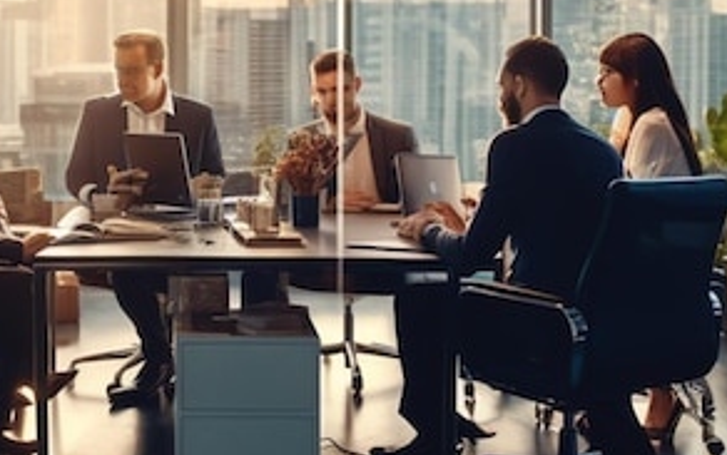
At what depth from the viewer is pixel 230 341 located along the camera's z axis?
3935 mm

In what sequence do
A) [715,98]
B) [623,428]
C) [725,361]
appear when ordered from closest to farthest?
[623,428] → [725,361] → [715,98]

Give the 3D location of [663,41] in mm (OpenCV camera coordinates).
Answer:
(2014, -1259, 9394)

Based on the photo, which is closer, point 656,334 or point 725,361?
point 656,334

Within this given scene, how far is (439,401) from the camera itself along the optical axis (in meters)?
4.57

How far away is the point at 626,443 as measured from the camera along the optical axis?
4355 mm

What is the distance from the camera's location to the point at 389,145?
5891 millimetres

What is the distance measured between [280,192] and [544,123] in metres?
1.38

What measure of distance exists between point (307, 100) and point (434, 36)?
989mm

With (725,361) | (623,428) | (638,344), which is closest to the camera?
(638,344)

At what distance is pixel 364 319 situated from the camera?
7644mm

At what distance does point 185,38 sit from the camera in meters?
9.31

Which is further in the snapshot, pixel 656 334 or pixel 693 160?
pixel 693 160

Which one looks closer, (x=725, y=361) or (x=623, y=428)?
(x=623, y=428)

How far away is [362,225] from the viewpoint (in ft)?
16.1

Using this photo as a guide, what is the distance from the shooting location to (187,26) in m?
9.33

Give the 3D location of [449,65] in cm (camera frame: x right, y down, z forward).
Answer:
(59, -112, 957)

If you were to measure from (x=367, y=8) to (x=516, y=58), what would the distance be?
18.4 feet

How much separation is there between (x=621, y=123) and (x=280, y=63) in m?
4.74

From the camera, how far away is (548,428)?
17.0 feet

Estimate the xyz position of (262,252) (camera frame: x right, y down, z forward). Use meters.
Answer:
(-0.29, 0.07, 3.98)

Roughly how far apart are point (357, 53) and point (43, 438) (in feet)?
19.6

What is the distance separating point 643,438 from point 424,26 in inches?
219
